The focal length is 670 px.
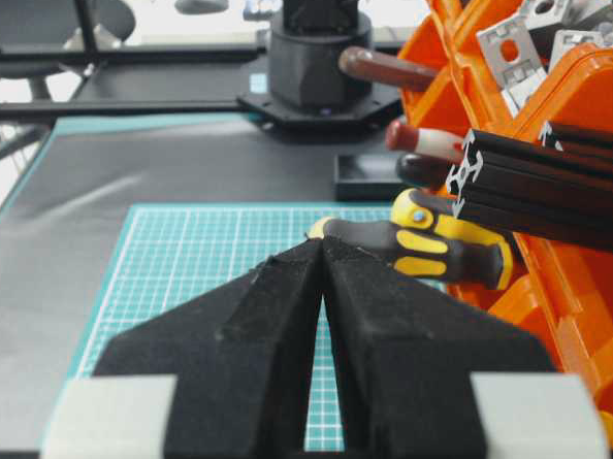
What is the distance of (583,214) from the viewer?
191 mm

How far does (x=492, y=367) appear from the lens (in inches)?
3.10

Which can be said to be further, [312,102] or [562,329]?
[312,102]

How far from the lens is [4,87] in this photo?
0.85 meters

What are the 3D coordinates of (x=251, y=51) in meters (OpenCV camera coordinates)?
(-0.075, -0.242, 0.912)

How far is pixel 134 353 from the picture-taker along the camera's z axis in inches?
3.21

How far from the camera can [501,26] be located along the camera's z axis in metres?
0.28

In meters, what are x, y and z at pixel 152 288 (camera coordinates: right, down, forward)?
(-0.125, 0.048, 0.542)

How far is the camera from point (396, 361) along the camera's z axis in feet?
0.27

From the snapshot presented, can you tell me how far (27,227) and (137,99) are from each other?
26.0 centimetres

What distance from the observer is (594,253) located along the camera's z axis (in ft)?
0.67

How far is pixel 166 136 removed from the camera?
73.8cm

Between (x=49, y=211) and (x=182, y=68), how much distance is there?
0.33 meters

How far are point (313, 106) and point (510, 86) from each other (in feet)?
1.56

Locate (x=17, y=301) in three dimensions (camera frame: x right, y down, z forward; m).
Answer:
(-0.231, 0.058, 0.537)

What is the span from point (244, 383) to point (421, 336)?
0.03m

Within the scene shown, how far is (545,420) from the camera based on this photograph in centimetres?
6.5

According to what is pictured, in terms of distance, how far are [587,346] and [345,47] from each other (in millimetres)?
563

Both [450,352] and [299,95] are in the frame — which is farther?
[299,95]

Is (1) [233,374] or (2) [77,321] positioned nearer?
(1) [233,374]

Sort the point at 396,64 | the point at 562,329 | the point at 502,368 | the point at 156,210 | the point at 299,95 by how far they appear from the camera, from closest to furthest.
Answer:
the point at 502,368
the point at 562,329
the point at 396,64
the point at 156,210
the point at 299,95

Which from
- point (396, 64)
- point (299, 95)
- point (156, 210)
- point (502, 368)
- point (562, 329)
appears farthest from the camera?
point (299, 95)

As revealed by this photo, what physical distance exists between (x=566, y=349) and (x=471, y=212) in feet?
0.15
